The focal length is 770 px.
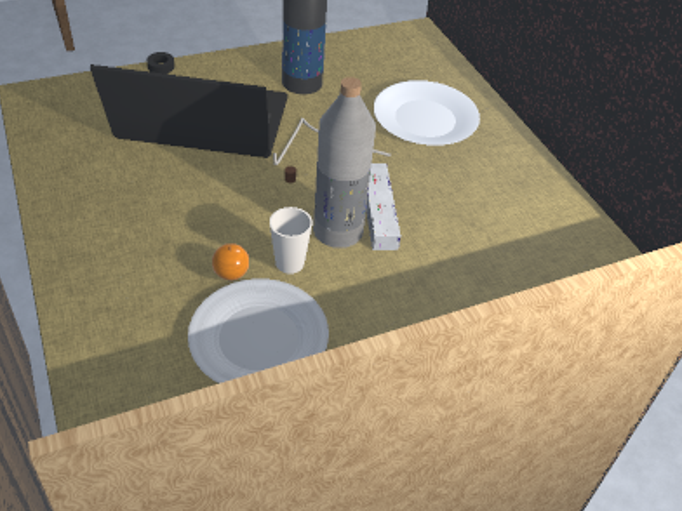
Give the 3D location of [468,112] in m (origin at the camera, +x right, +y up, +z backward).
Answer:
(0.267, 0.300, -1.589)

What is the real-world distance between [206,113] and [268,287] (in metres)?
0.36

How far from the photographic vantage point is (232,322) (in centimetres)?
119.7

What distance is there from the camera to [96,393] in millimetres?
1103

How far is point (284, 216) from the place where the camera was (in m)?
1.25

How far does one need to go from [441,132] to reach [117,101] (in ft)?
2.07

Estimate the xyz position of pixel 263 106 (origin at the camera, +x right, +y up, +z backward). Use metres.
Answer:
(-0.136, 0.261, -1.339)

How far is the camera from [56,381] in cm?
111.2

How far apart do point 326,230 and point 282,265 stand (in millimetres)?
99

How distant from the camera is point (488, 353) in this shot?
1057 mm

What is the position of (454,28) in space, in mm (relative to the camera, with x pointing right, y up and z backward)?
(266, 530, -1767)

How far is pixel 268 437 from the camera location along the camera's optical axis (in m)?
0.98

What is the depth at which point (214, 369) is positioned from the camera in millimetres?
1126

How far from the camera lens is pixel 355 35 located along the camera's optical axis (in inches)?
70.54

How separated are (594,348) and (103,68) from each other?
0.93 m

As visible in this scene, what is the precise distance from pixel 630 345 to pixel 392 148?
0.58m

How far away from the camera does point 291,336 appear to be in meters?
1.19

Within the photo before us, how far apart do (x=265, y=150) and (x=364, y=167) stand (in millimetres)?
309
